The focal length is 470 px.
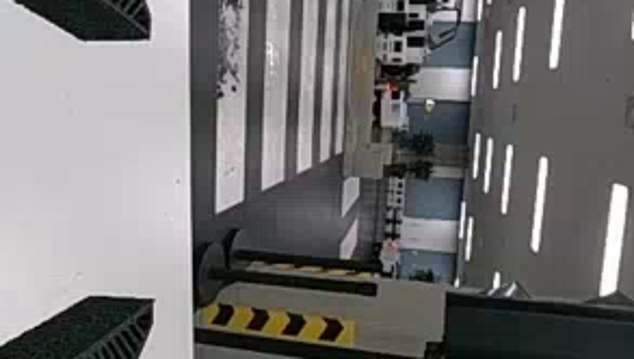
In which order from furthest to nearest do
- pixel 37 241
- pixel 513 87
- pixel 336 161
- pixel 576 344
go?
pixel 513 87, pixel 336 161, pixel 576 344, pixel 37 241

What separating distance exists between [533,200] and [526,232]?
1.739ft

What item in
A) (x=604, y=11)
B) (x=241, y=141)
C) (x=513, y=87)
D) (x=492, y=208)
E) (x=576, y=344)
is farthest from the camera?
(x=492, y=208)

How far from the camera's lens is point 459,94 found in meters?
11.446

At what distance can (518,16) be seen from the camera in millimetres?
8185

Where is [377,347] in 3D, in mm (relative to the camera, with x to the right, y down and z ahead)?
(294, 811, 2288)

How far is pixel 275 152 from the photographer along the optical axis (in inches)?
138.14

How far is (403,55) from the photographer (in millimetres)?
9005

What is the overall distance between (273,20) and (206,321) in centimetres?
198.1

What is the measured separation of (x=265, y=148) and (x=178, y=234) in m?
2.656

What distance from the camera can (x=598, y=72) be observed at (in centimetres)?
434.3

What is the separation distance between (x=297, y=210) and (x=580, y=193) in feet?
9.274

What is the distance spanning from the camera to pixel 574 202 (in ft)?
15.701

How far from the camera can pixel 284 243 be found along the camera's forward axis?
12.984ft

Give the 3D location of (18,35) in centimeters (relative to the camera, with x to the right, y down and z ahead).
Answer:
(-21.9, -10.6, 34.4)

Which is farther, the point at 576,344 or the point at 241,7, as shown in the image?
the point at 241,7

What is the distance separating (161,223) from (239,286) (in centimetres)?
222.8

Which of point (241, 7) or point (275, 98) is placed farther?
point (275, 98)

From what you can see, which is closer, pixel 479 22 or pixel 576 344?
pixel 576 344

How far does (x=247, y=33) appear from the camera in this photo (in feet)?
9.078

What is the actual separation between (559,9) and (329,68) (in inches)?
120.03

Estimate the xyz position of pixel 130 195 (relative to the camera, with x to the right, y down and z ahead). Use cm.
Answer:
(-19.5, 1.7, 49.7)

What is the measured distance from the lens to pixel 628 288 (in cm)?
347.1
